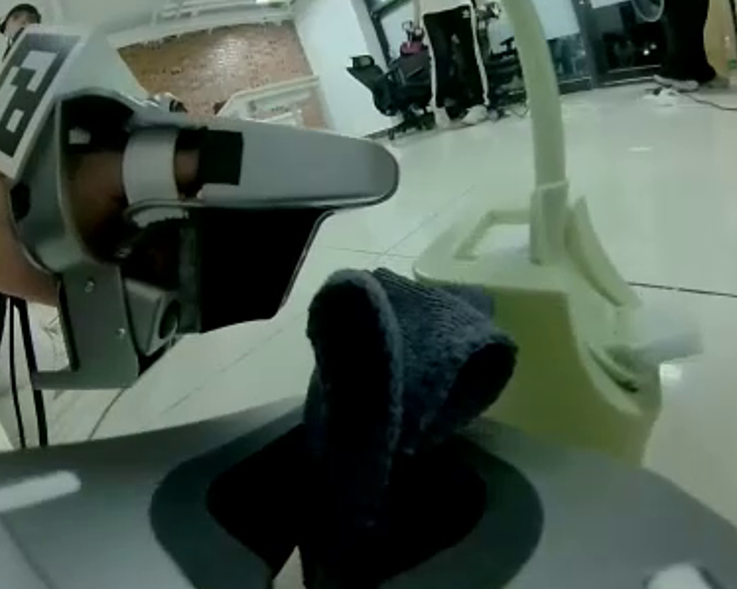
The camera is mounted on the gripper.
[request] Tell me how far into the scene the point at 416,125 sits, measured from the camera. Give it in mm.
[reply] 2992 millimetres.
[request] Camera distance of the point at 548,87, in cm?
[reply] 9.1 centimetres.
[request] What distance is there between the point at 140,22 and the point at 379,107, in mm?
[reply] 3365 millimetres.
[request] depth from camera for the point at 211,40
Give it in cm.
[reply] 288.0 centimetres.
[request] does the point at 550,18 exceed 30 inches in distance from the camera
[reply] Yes.
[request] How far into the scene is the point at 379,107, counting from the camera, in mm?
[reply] 2586 millimetres.
